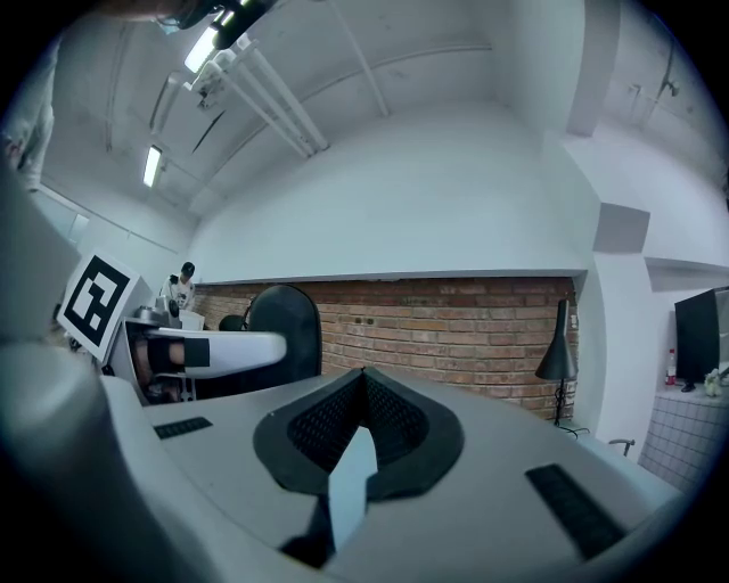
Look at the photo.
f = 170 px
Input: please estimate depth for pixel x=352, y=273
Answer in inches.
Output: 37.6 inches
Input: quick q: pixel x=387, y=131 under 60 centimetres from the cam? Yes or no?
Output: no
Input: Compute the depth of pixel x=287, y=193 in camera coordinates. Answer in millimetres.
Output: 1591 millimetres
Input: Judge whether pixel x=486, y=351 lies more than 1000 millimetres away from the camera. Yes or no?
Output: no
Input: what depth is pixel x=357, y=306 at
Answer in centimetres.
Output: 98.7 centimetres
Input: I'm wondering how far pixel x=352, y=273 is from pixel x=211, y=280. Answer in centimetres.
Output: 220.8 centimetres
